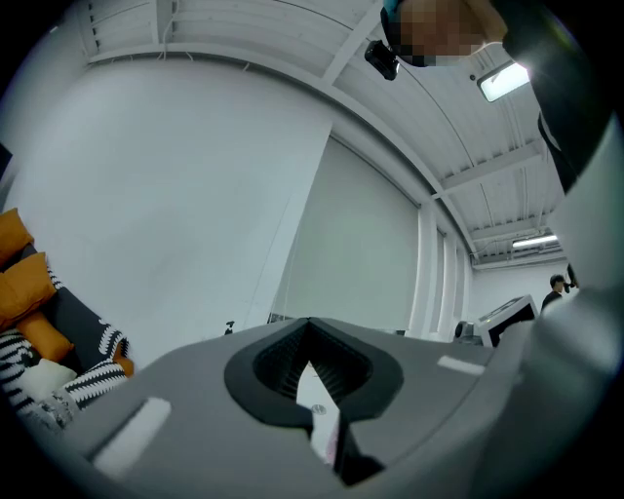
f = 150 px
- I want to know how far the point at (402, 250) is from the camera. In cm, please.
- It's 141.4 cm away.
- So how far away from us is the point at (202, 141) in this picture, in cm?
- 58.7 cm or so.
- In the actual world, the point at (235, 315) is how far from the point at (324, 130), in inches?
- Close to 53.3 in.
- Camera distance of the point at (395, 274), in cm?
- About 130.3 cm from the camera.
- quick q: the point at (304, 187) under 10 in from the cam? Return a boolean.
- False
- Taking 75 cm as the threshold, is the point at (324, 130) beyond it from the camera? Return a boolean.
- True
